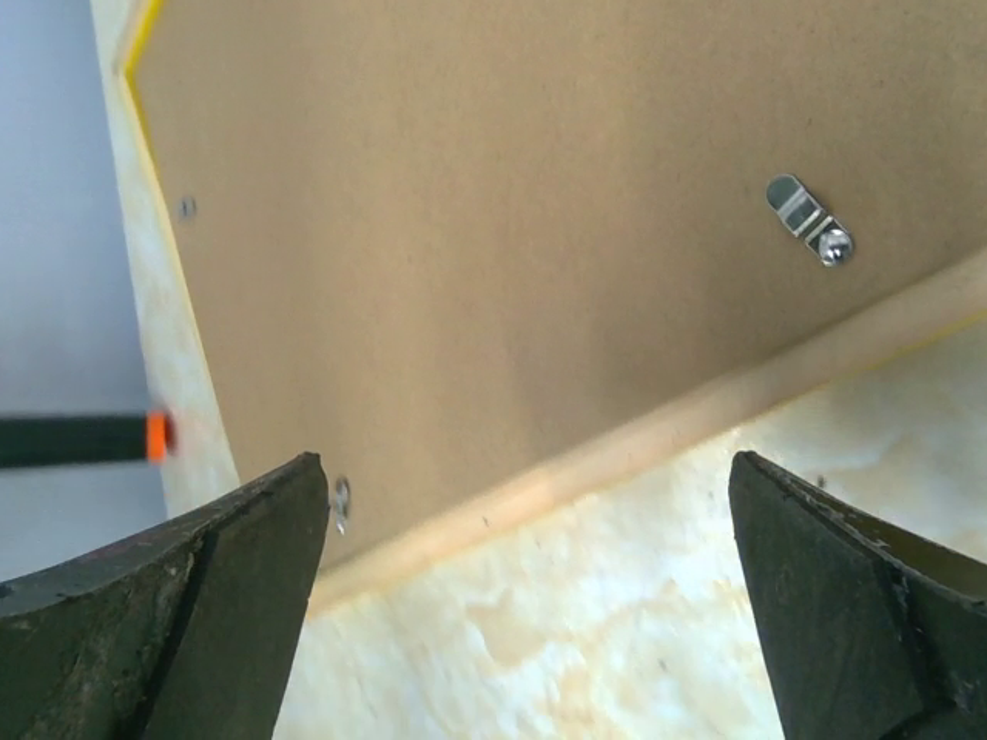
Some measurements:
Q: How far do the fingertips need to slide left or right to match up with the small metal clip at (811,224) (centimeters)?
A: right: 6.7
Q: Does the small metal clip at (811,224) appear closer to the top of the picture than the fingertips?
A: yes
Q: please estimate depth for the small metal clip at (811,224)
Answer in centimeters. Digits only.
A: 15.7
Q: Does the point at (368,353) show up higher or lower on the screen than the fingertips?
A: higher
